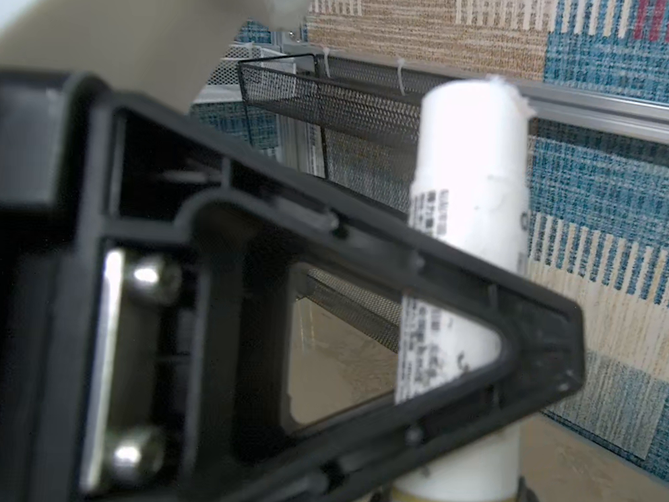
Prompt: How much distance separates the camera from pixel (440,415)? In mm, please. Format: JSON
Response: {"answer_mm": 72}

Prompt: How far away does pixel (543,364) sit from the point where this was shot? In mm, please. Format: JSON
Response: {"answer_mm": 72}

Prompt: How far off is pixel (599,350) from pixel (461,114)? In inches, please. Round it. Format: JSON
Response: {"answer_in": 21}

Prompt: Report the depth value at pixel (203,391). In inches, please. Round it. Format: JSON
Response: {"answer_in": 3}

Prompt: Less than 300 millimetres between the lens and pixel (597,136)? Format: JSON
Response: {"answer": false}

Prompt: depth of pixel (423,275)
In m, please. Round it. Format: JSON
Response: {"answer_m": 0.08}

